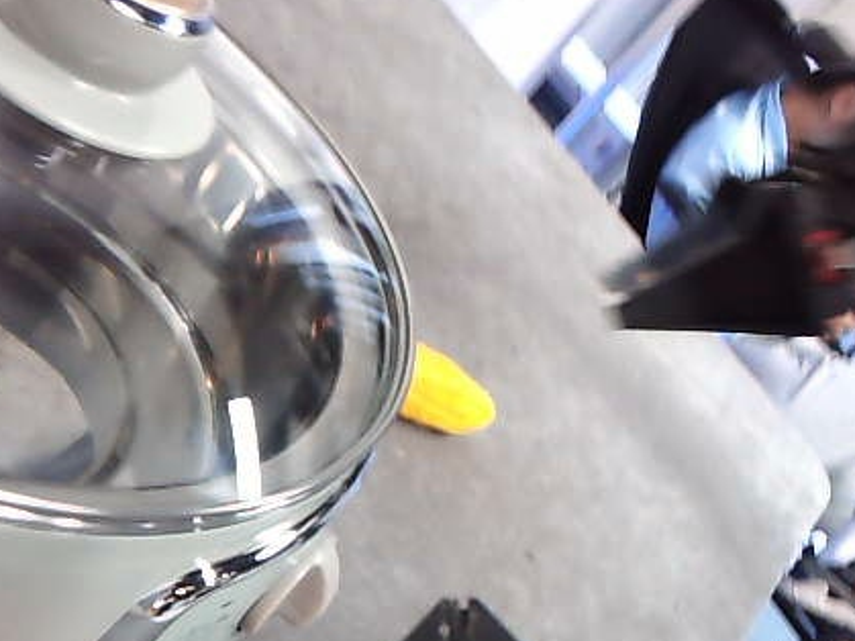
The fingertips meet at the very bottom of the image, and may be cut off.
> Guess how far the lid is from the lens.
14.1 inches
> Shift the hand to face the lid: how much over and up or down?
left: 5.4 inches / up: 0.0 inches
